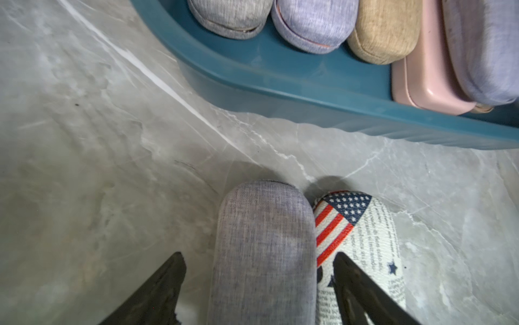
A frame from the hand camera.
Project the fingertip-to-pink case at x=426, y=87 vector onto the approach axis: how long is it?
A) 3 inches
B) 4 inches
-> B)
Which direction, up or down in its own view, must the hand go to point right at the pink case?
A) up
B) down
-> A)
